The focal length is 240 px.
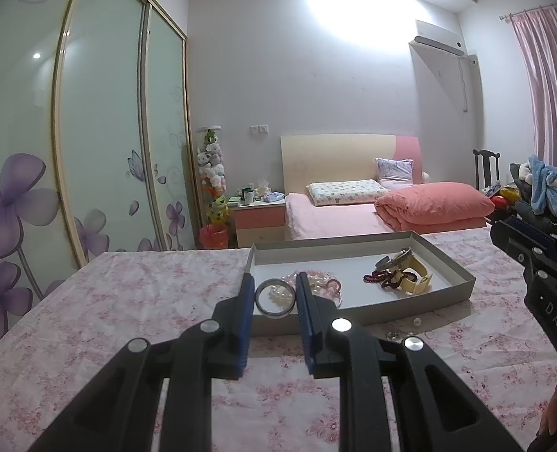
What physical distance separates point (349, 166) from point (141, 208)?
1.835m

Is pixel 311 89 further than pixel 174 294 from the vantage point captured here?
Yes

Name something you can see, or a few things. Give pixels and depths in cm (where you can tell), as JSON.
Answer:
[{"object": "nightstand", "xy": [257, 221], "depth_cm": 206.9}, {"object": "silver bangle", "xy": [274, 298]}, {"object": "yellow watch band", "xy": [417, 284]}, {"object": "grey jewelry tray", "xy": [425, 303], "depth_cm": 25.0}, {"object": "sliding wardrobe", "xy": [81, 143], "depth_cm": 75.7}, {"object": "orange quilt", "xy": [433, 206], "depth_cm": 112.1}]

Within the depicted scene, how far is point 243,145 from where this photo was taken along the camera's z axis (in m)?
2.213

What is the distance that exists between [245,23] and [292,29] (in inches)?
19.61

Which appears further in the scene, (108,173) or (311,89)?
(311,89)

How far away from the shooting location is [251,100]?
2.083 metres

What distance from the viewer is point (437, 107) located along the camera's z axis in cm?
207.5

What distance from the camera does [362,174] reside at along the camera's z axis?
2227mm

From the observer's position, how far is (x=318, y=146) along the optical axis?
2166 mm

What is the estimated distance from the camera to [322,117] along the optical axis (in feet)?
7.022

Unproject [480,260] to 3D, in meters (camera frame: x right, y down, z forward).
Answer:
(0.401, 0.071, 0.347)

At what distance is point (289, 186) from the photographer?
2262mm

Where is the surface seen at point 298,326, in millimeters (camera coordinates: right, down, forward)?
(23, 114, 255)

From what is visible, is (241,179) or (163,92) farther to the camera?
(241,179)

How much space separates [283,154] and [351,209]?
2.827 feet

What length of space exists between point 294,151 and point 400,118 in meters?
1.229

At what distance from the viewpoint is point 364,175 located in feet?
7.307
